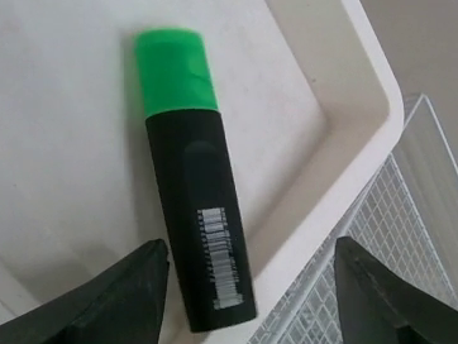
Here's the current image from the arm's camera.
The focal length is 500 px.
**Align with the green cap at 171,58: left or right?**
left

**Along the approach direction, how far must the gripper still advance to reach the green cap at 171,58?**
approx. 6.5 centimeters

